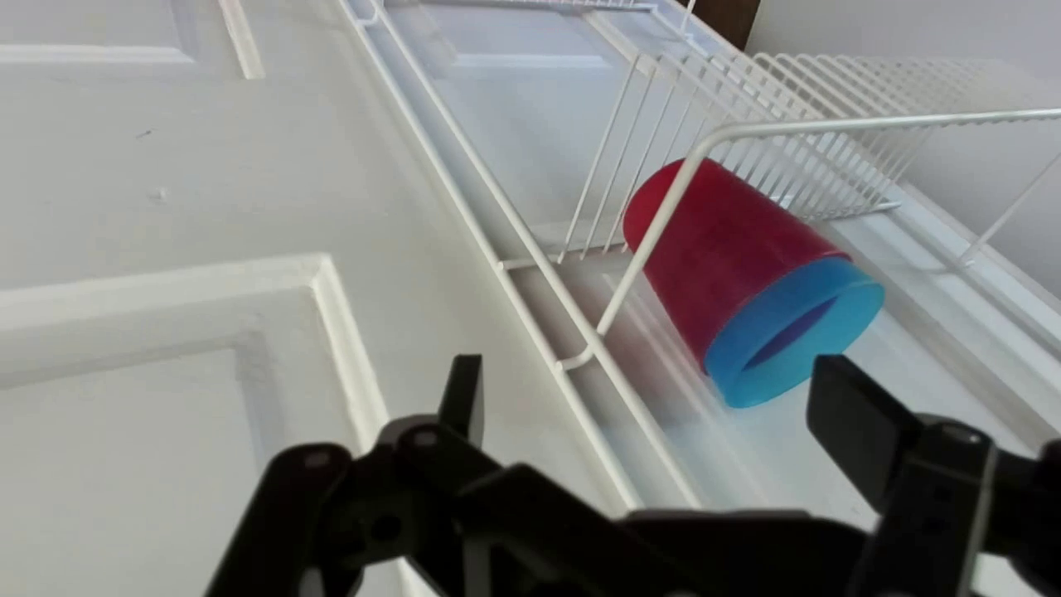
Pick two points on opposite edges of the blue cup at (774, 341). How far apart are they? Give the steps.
True size ≈ 6.9 cm
Opposite edges: (717, 386), (864, 273)
Size in the image = sqrt((864 - 717)^2 + (386 - 273)^2) = 185 px
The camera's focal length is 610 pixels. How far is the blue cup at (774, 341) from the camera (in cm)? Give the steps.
Depth = focal length * true size / size in the image = 610 * 6.9 / 185 = 22.8 cm
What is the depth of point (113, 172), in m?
0.29
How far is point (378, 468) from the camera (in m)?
0.11
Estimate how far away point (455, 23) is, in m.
0.50
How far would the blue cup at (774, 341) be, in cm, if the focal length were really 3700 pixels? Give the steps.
Depth = focal length * true size / size in the image = 3700 * 6.9 / 185 = 138.0 cm
